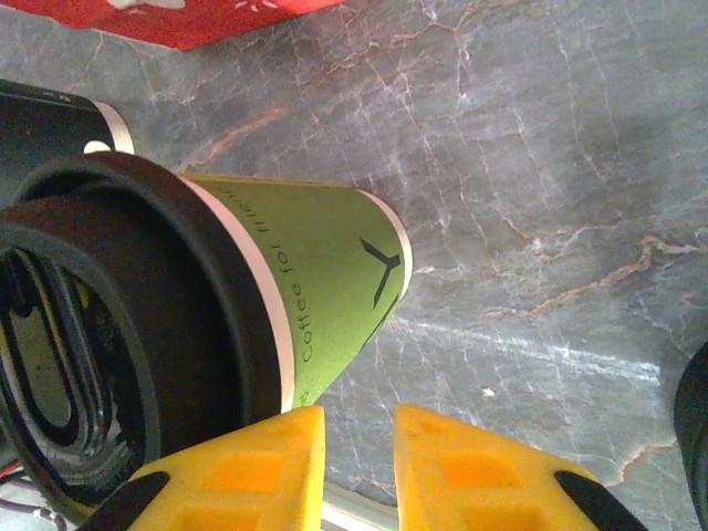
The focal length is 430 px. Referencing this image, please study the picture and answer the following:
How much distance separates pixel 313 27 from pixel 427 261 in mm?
109

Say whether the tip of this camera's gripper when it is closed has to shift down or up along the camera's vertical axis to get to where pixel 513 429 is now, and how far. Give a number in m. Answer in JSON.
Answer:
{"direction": "down", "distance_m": 0.033}

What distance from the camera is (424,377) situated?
19.0 centimetres

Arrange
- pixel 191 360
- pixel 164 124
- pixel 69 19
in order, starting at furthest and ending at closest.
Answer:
pixel 164 124 → pixel 69 19 → pixel 191 360

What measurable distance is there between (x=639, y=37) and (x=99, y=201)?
0.502 feet

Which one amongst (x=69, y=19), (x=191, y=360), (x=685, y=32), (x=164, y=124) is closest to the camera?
(x=191, y=360)

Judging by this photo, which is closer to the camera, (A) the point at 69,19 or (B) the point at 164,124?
(A) the point at 69,19

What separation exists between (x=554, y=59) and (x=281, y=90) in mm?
113

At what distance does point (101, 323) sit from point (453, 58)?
0.141 m

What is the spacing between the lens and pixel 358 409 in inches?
8.33

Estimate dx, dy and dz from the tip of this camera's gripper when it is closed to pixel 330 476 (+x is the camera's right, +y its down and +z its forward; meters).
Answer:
(-0.016, 0.080, 0.138)

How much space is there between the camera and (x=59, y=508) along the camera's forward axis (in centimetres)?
9.7

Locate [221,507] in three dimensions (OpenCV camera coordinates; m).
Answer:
(-0.018, 0.033, 0.058)

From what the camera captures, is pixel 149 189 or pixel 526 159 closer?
pixel 149 189

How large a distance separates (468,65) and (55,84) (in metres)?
0.266

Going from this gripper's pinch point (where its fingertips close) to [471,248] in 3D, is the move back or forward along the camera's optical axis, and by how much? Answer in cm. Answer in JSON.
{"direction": "forward", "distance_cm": 7.4}

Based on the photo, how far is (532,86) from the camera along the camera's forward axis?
5.73 inches

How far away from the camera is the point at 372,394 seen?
20.6 cm

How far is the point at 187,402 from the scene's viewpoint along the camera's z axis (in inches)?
2.97

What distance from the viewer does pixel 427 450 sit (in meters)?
0.070

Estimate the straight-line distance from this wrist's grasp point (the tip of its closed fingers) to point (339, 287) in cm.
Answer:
3.5

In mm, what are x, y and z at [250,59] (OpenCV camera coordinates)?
(-50, -94, 198)

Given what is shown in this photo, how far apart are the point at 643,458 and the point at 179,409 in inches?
6.35

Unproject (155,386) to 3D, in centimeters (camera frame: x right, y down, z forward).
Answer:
(-3.4, 2.1, 7.2)

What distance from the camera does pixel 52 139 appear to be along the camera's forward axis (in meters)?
0.208

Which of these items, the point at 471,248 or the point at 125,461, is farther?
the point at 471,248

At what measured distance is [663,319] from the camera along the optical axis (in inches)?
5.57
